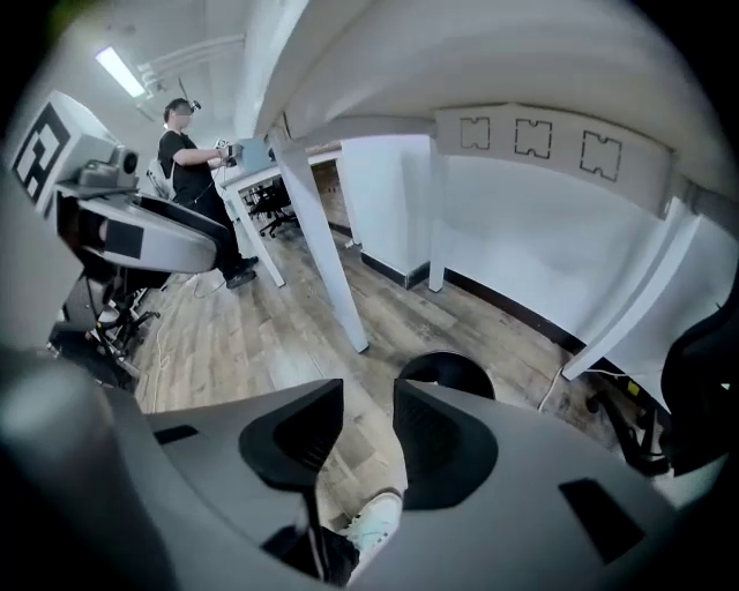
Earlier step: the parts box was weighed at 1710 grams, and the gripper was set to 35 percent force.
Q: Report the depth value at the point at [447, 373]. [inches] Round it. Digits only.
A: 18
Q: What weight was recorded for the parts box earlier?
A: The parts box was recorded at 1710 grams.
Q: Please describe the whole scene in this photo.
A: The view looks out past a pair of grey and black gripper jaws in a room with white walls. Someone in dark clothes stands at a table in the background, and the white legs of a table or bench are in the middle of the view. A black round object sits on the floor, and part of a shoe shows below the jaws.
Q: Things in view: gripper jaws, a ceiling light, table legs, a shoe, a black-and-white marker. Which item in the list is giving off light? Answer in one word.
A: Light
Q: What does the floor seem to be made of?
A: Wood or wood-look planks
